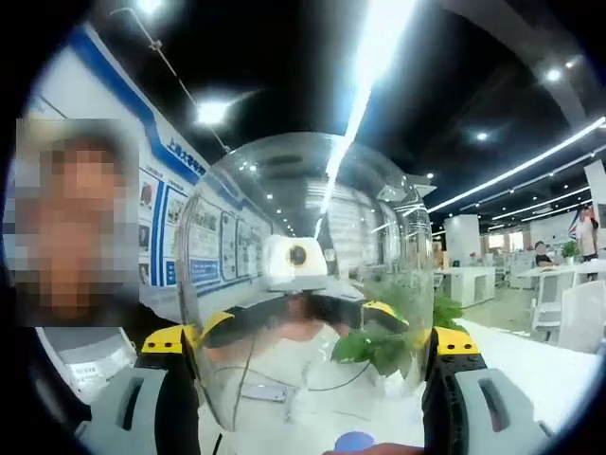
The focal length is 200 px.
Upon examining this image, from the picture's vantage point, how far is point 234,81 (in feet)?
5.101

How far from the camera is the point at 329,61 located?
4.454 feet

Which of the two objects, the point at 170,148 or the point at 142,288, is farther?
the point at 170,148

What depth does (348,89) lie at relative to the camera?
1.695 m

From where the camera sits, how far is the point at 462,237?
4.564 m

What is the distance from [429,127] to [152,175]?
3.244 metres

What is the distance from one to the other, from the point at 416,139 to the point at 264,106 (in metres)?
2.092

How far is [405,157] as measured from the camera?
2.826 metres

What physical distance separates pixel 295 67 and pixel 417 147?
207.0cm

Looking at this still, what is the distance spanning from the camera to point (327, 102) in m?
1.920

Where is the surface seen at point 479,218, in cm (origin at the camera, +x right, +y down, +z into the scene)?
(506.0, -44.4, 443.0)

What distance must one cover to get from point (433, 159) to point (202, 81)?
3.443 m

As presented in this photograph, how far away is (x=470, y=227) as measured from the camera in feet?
14.811

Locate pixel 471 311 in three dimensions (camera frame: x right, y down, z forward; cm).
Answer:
(276.3, 134.9, 243.9)

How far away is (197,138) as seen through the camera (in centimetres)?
207.6

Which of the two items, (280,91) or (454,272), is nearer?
(280,91)
